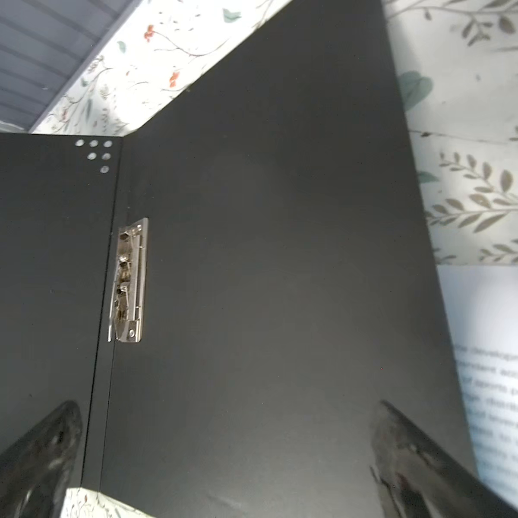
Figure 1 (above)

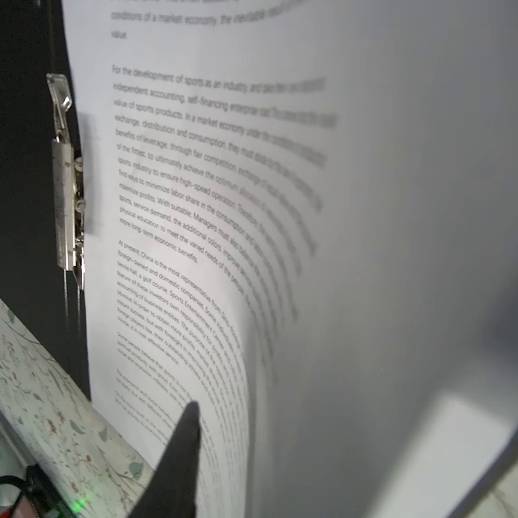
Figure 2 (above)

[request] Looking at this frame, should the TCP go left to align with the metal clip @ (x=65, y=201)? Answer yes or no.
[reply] Yes.
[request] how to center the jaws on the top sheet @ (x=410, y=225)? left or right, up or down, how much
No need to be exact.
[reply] Right 6 cm, up 6 cm.
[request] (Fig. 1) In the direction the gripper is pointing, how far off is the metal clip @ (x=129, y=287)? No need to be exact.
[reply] Around 15 cm.
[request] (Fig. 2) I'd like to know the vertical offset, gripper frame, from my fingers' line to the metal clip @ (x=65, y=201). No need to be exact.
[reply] Up 4 cm.
